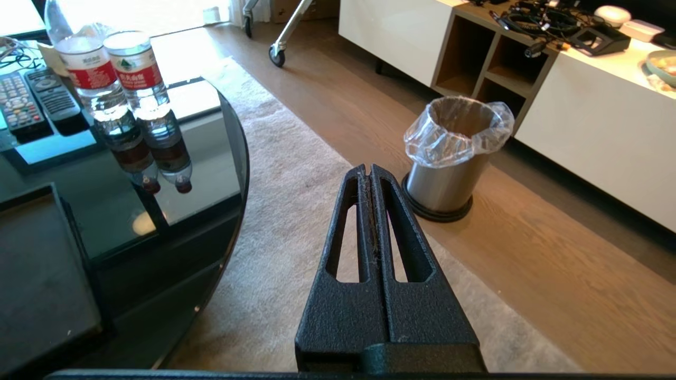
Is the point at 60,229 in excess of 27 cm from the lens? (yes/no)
yes

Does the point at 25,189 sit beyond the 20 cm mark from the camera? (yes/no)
yes

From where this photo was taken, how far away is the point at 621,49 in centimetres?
Approximately 93.7 cm.

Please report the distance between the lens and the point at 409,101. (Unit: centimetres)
About 149.3 cm from the camera.

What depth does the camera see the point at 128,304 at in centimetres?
It's roughly 36.5 cm from the lens.

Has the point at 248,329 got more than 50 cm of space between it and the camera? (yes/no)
yes

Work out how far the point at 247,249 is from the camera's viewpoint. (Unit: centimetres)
Approximately 93.4 cm.

